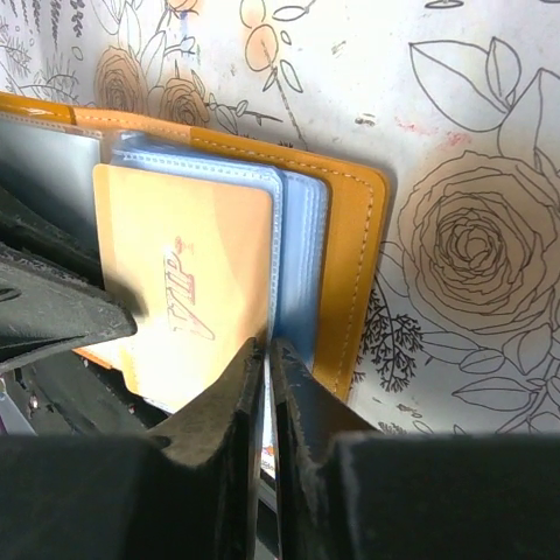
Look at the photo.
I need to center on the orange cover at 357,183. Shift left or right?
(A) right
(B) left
(A)
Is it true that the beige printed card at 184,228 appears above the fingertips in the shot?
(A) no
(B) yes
(B)
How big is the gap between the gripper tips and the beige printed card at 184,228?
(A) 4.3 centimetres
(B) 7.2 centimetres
(A)
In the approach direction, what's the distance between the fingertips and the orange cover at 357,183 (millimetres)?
12 millimetres
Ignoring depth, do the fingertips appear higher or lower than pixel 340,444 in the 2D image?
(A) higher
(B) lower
(A)
